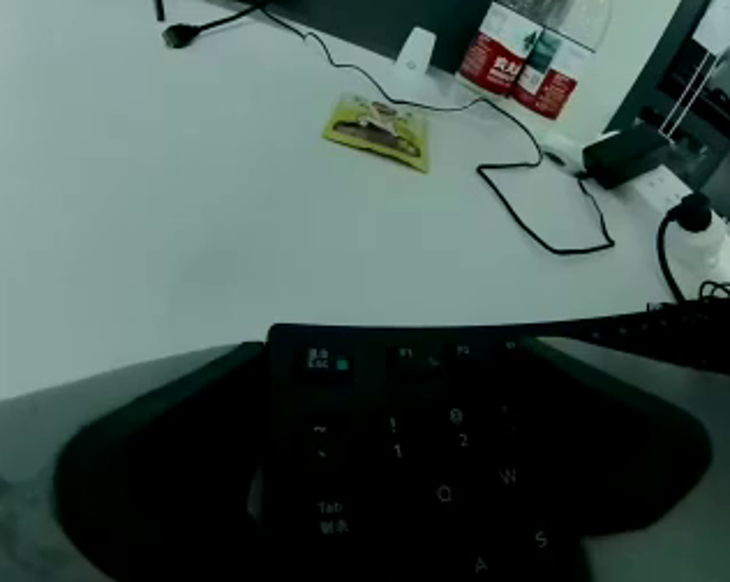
Prompt: I need the actual distance from the spot at (608, 257) to the spot at (93, 329), not the on-screen one. Tell me briefly.
Response: Just about 0.301 m.

Prompt: The spot at (423, 28) to the spot at (423, 211), how far? Tell me briefly.
Response: About 0.312 m apart.

Prompt: Which one's further back, the spot at (303, 248) or the spot at (423, 211)? Tell me briefly.
Response: The spot at (423, 211).

Prompt: Depth comparison between the spot at (608, 257) and the spot at (248, 160): which is farther? Tell me briefly.
Response: My answer is the spot at (608, 257).

Prompt: Q: distance between the spot at (209, 47) and the spot at (303, 248)? Tell me briefly.
Response: Just about 0.242 m.

Prompt: Does the camera see the spot at (209, 47) from a shorter distance than the spot at (423, 28)?
Response: Yes

Prompt: Along the viewing direction, how far away is the spot at (93, 329)? Tell me briefly.
Response: Its depth is about 0.104 m.

